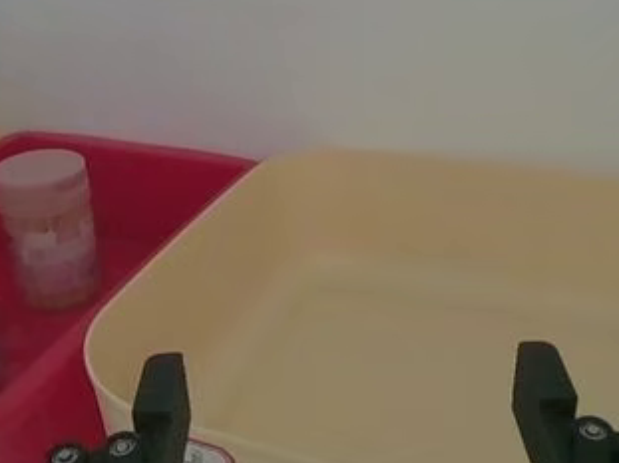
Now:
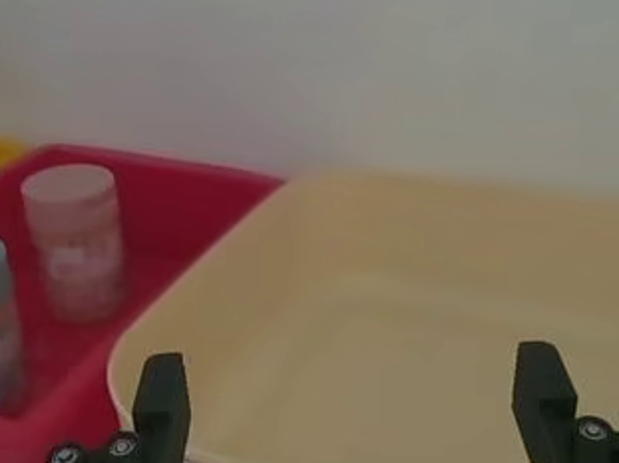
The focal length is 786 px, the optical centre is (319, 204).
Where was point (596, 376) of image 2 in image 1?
[571, 347]
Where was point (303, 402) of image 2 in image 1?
[281, 380]
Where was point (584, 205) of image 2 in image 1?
[556, 178]
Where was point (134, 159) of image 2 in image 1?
[105, 144]
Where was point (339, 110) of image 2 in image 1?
[311, 89]
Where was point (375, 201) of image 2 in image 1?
[349, 180]
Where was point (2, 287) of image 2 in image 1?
out of view
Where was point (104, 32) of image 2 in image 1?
[72, 15]
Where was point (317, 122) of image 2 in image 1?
[289, 101]
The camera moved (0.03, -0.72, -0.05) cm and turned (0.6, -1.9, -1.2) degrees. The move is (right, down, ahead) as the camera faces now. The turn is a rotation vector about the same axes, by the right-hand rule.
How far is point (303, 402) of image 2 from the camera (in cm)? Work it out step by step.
In image 1: (281, 380)
Lens distortion: small
With the camera's turn undone = (281, 380) rotated by (-0.6, 1.9, 1.2) degrees = (303, 388)
Shift in y = 388 − 402 = -14 px
Pixels from centre = 388 − 204 = 184 px
Depth = (focal length × move down − pixels from centre × move ahead) ÷ shift = (786 × (-0.72) − 184 × (-0.05)) ÷ (-14) = (-565.92 − (-9.2)) ÷ (-14) = -556.72 ÷ (-14) = 39.8 cm
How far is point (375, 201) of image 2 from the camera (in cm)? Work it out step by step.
In image 1: (349, 180)
Lens distortion: small
With the camera's turn undone = (349, 180) rotated by (-0.6, 1.9, 1.2) degrees = (376, 189)
Shift in y = 189 − 201 = -12 px
Pixels from centre = 189 − 204 = -15 px
Depth = (focal length × move down − pixels from centre × move ahead) ÷ shift = (786 × (-0.72) − (-15) × (-0.05)) ÷ (-12) = (-565.92 − 0.75) ÷ (-12) = -566.67 ÷ (-12) = 47.2 cm
